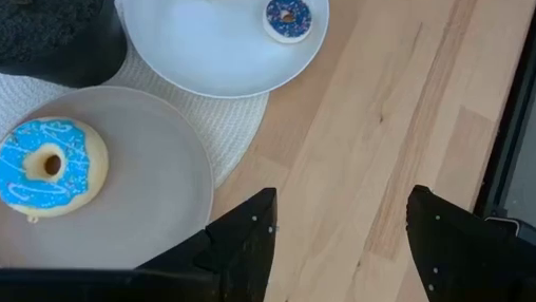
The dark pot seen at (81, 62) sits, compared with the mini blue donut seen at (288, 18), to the left in the photo.
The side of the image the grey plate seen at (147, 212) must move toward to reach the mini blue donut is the right.
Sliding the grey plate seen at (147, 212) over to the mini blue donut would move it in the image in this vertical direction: up.
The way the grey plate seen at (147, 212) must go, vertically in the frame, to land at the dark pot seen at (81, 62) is up.
